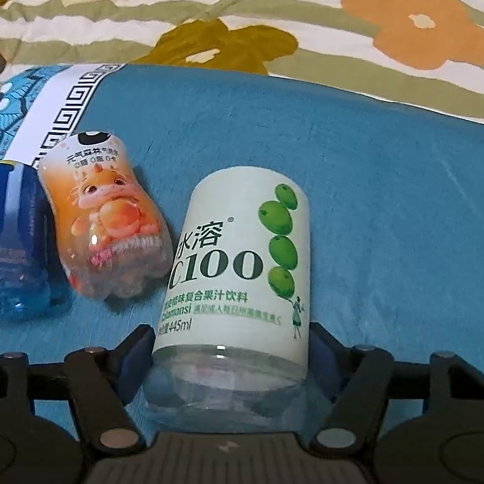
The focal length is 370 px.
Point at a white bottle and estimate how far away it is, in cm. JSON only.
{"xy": [230, 353], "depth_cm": 10.8}
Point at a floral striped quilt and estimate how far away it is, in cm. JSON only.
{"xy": [437, 25], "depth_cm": 49.6}
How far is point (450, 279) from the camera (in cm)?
19.0
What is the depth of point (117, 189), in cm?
17.8
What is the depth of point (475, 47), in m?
0.47
